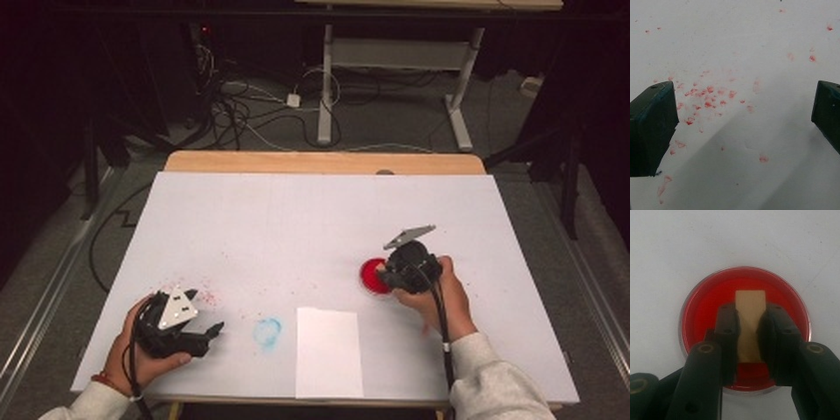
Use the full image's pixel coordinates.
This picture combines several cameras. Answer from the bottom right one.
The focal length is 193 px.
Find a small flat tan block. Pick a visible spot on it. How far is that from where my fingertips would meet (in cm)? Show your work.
Where the fingertips would meet: at (748, 324), depth ~ 11.2 cm
Small flat tan block: at (750, 323), depth ~ 9.3 cm
Ahead = object depth - fingertip depth = 9.3 - 11.2 = -1.9 cm
Right of the fingertips ~ -0.1 cm
Down from the fingertips ~ -0.2 cm
Straight-line distance = sqrt(ahead**2 + right**2 + down**2) = sqrt((-1.9)**2 + (-0.1)**2 + (-0.2)**2) = 1.9 cm
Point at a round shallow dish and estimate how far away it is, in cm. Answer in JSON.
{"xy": [701, 309], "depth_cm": 11.8}
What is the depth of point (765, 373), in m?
0.099
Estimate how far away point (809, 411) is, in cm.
6.2
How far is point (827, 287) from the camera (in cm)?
14.0
